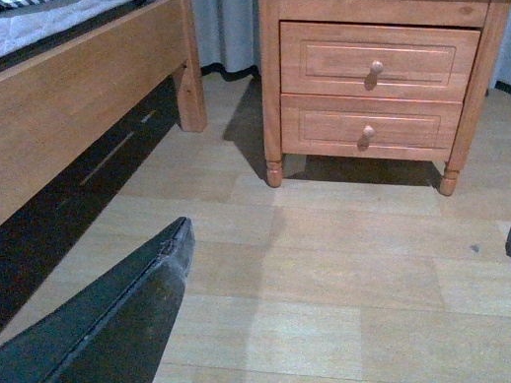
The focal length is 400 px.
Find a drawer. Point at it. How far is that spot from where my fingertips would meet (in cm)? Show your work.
Where the fingertips would meet: at (347, 235), depth ≈ 10.2 cm
Drawer: at (328, 58), depth ≈ 72.7 cm
Ahead = object depth - fingertip depth = 72.7 - 10.2 = 62.5 cm
Right of the fingertips ≈ 1.8 cm
Down from the fingertips ≈ -19.5 cm
Distance = sqrt(ahead^2 + right^2 + down^2) = sqrt(62.5^2 + 1.8^2 + (-19.5)^2) = 65.5 cm
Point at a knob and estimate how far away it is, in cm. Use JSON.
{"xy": [378, 67], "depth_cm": 73.0}
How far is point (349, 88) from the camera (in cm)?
75.1
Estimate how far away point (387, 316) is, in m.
0.629
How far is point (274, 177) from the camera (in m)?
0.874
